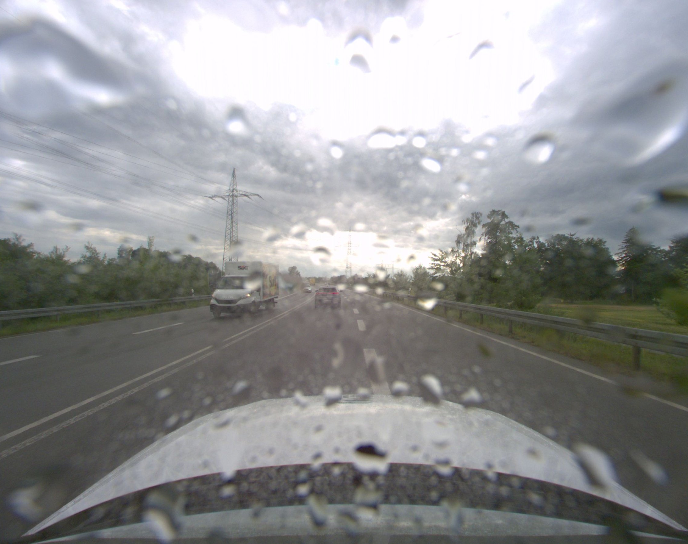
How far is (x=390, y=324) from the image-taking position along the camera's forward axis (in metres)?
11.2

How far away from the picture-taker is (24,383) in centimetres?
463

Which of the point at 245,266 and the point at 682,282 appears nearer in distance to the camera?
the point at 682,282

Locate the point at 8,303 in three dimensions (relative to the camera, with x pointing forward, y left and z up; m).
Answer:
(14.21, 16.07, -1.49)

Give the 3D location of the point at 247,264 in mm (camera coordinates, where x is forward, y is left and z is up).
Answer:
(17759, 5765, 415)

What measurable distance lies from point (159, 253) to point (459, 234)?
4885 cm

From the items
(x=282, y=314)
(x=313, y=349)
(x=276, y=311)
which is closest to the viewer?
(x=313, y=349)

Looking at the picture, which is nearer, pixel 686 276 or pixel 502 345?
pixel 502 345

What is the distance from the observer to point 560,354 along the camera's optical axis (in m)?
6.12

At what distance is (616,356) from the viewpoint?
20.7 ft

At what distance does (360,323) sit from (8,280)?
50.9 ft

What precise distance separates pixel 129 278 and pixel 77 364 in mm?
22699

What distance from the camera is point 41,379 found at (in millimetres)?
4862

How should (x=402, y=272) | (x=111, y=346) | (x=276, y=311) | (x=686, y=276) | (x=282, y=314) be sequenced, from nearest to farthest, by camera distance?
(x=111, y=346)
(x=686, y=276)
(x=282, y=314)
(x=276, y=311)
(x=402, y=272)

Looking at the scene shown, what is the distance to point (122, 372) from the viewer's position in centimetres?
525

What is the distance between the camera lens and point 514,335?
8.27 metres

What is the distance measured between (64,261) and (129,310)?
254 inches

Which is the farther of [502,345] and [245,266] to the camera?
[245,266]

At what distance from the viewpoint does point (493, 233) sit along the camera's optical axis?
53.4 meters

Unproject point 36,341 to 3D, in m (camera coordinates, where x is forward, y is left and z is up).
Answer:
(8.71, 9.06, -2.03)

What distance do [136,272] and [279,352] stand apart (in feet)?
73.7

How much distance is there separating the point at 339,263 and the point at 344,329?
2417 inches

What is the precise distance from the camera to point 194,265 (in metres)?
31.7
